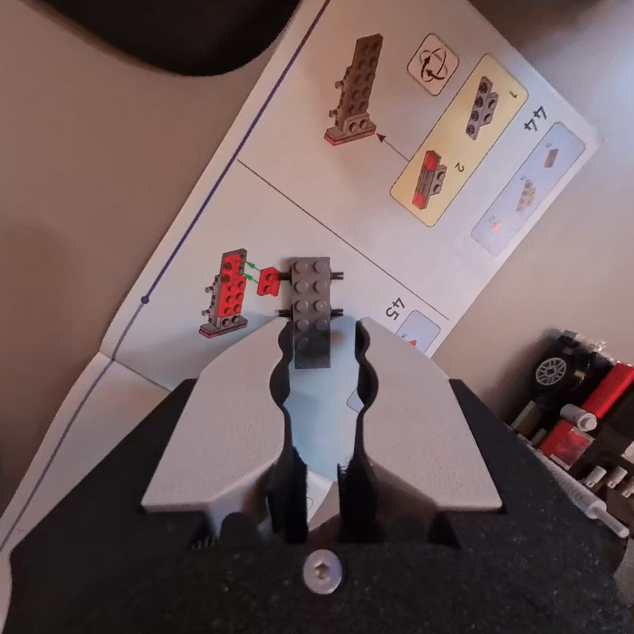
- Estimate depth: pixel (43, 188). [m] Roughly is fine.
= 0.14
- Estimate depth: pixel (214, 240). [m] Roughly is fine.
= 0.14
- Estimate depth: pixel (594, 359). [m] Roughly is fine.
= 0.14
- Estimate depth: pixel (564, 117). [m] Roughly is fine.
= 0.14
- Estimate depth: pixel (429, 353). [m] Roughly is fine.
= 0.16
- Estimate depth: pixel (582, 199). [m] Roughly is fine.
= 0.15
